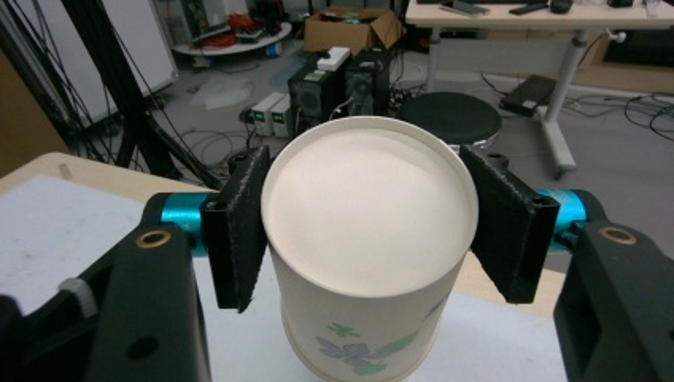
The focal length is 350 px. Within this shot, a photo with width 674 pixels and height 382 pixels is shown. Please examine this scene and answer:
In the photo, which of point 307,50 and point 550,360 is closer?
point 550,360

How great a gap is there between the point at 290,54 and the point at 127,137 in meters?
1.730

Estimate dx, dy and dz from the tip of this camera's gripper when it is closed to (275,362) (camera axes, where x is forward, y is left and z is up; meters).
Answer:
(0.209, 0.066, -0.154)

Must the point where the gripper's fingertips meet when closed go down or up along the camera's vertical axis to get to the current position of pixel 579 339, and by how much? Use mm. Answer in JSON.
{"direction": "down", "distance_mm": 23}

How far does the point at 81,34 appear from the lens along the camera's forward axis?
3.710ft

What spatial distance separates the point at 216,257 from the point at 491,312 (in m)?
0.341

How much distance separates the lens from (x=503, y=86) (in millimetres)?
2180

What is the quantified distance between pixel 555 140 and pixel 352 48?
1439mm

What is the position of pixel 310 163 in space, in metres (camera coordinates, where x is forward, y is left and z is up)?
(0.099, 0.008, 0.008)

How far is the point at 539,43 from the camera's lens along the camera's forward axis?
1489 mm

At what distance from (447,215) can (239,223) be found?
2.01 inches

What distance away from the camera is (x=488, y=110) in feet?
3.499

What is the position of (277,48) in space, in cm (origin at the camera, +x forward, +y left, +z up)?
(278.4, 48.3, 114.4)

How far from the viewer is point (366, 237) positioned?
85 millimetres

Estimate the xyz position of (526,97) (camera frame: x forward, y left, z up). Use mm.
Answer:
(1900, -1049, 511)

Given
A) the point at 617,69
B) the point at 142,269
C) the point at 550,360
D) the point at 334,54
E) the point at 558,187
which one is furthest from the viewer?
the point at 617,69

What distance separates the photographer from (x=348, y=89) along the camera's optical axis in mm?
1678

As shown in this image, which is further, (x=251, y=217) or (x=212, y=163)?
(x=212, y=163)

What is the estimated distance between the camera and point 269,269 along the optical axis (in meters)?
0.402

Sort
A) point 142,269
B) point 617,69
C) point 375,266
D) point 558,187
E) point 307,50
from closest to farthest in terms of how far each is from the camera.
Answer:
point 142,269 < point 375,266 < point 558,187 < point 617,69 < point 307,50

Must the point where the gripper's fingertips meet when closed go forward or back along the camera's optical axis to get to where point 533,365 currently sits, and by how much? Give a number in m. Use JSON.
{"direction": "forward", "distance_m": 0.193}

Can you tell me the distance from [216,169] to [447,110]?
1109 millimetres

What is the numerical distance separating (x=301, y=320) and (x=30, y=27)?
2009 millimetres

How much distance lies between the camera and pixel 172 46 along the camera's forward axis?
2.618m

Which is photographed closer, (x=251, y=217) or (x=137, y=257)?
(x=137, y=257)

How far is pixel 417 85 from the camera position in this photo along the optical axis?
222.8 centimetres

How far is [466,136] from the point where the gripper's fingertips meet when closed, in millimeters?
934
